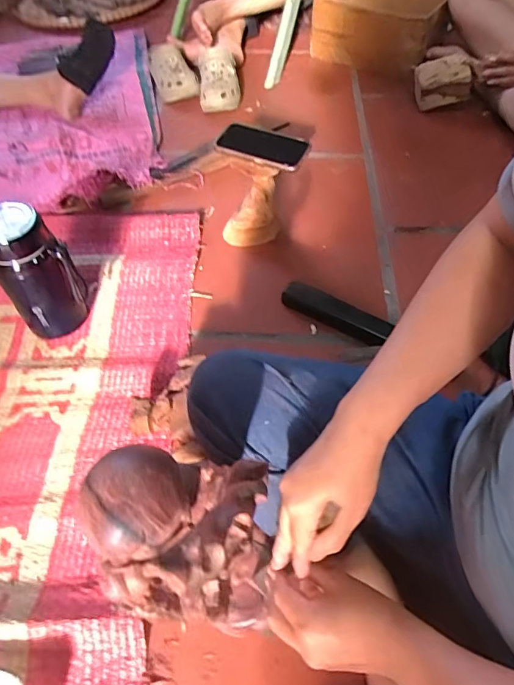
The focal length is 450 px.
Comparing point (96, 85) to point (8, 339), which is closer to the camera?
point (8, 339)

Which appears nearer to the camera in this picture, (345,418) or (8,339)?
(345,418)

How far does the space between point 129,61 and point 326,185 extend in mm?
712

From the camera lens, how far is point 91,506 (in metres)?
0.20

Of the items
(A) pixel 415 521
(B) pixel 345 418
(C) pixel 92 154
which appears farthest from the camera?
(C) pixel 92 154

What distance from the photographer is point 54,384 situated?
688mm

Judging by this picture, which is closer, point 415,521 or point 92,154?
point 415,521

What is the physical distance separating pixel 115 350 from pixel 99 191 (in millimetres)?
369

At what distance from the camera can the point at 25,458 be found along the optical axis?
625 millimetres

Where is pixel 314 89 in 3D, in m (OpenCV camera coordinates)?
(0.152, -0.666, 1.196)

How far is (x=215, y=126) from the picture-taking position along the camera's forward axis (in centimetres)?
113.3

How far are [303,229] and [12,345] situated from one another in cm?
56.1

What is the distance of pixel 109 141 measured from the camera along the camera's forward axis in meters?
1.02

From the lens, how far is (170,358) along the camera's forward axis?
0.71 m

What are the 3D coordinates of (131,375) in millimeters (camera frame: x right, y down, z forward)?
(-191, 51, 692)

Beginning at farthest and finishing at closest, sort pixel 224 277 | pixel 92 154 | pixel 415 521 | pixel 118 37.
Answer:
pixel 118 37, pixel 92 154, pixel 224 277, pixel 415 521

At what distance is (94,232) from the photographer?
0.85 metres

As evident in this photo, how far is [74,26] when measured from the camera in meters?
1.29

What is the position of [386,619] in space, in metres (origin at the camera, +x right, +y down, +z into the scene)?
(0.098, 0.211, 0.346)

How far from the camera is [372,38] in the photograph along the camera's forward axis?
119.3 centimetres

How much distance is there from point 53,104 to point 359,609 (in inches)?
45.53

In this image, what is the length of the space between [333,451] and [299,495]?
0.144ft

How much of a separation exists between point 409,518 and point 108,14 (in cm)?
158.6
